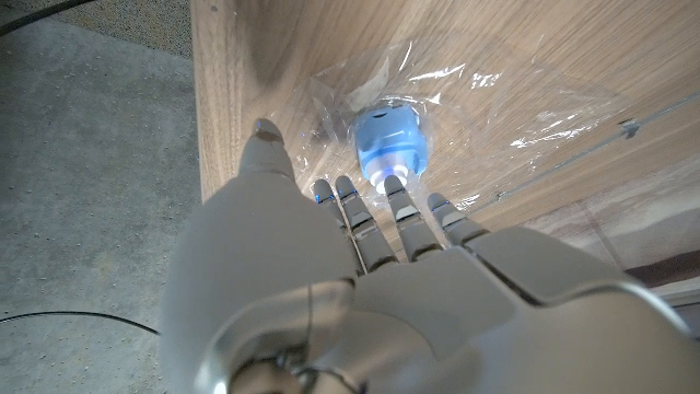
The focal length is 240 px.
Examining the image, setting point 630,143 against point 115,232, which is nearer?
point 630,143

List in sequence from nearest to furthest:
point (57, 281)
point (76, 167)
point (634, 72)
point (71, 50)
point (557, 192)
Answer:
point (634, 72) < point (557, 192) < point (57, 281) < point (76, 167) < point (71, 50)

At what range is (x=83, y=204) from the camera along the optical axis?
676mm

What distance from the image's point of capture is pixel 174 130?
0.843 meters

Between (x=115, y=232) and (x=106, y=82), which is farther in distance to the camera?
(x=106, y=82)

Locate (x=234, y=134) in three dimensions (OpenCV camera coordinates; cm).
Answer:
(-9.0, -5.2, 19.9)

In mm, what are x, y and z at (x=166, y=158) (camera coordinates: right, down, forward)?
(-589, -138, 806)

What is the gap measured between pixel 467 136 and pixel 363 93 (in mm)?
137

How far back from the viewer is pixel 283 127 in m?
0.202

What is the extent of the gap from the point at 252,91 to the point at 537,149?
1.111ft

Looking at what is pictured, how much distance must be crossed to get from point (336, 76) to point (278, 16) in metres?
0.049

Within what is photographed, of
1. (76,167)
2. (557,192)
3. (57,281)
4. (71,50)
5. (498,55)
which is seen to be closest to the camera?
(498,55)

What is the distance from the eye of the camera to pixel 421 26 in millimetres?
148

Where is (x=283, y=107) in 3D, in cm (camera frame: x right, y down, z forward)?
(-4.6, -6.7, 18.4)

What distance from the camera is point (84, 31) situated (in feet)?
2.695

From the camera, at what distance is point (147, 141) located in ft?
2.610

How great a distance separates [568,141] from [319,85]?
0.324 metres

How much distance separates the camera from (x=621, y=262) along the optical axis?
479mm

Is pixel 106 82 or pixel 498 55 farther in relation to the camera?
pixel 106 82

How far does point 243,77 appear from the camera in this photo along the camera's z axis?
157 mm

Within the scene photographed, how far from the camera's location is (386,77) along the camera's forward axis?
175 mm

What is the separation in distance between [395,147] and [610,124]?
11.73 inches
